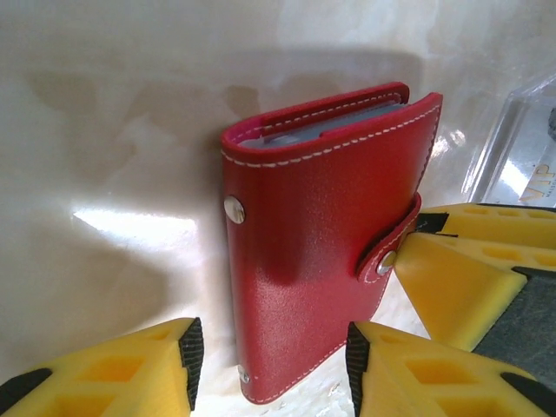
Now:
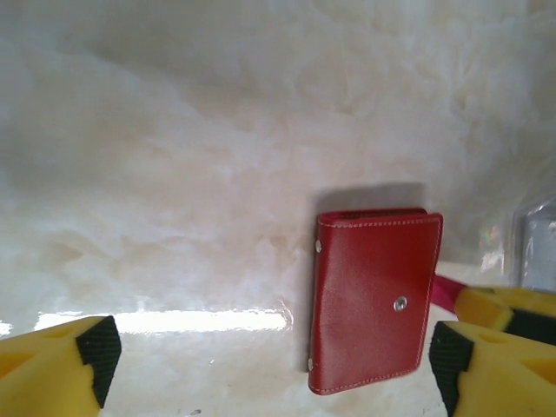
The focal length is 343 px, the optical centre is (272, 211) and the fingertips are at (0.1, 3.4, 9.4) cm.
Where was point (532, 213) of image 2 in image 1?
[532, 93]
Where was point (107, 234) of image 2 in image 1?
out of view
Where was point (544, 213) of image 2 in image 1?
[543, 94]
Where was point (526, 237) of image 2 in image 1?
[513, 130]
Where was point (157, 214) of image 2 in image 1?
out of view
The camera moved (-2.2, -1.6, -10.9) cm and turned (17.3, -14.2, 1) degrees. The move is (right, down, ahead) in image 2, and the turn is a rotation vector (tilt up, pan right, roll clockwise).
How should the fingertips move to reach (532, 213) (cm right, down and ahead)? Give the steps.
In image 1: (532, 93)
Lens distortion: small
Without the rotation = (532, 93) rotated by (-17.3, 14.2, -1) degrees = (672, 180)
Disparity in x = 672 - 532 = 140 px
Pixels from centre = 672 - 272 = 400 px
Depth = (focal length × move right - pixels from centre × move ahead) / disparity = (343 × (-2.2) - 400 × (-10.9)) / 140 = (-754.6 - (-4360)) / 140 = 3605.4 / 140 = 25.8 cm
Right of the camera ≈ 19.9 cm
Down from the camera ≈ 0.1 cm
Offset = (right, down, depth) - fingertips = (19.9, 0.1, 25.8) - (0.1, 3.4, 9.4) = (19.8, -3.3, 16.4) cm
If I closed now, would that point be between the fingertips? no
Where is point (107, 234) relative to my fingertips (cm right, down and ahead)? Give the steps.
In image 1: out of view, so can't triangulate
Depth by eye ≈ 14.2 cm
Right of the camera = (x - centre x) × depth / focal length = (107 - 272) × 14.2 / 343 = -6.8 cm
Down from the camera = (y - centre y) × depth / focal length = (234 - 211) × 14.2 / 343 = 1.0 cm
Offset = (right, down, depth) - fingertips = (-6.8, 1.0, 14.2) - (0.1, 3.4, 9.4) = (-6.9, -2.4, 4.8) cm
If I closed now, would that point be between the fingertips? no
